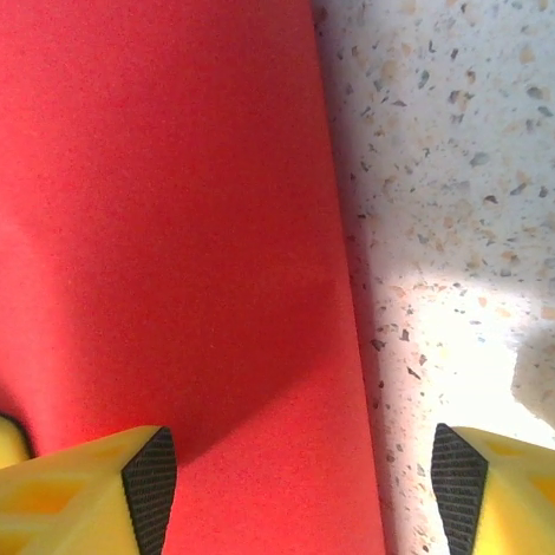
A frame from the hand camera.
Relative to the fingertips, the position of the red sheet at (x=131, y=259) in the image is higher.
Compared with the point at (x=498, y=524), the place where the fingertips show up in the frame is higher.
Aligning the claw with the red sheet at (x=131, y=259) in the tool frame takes 1.3in to the left and 1.4in up.
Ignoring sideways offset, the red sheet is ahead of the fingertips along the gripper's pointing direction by 0.5in.
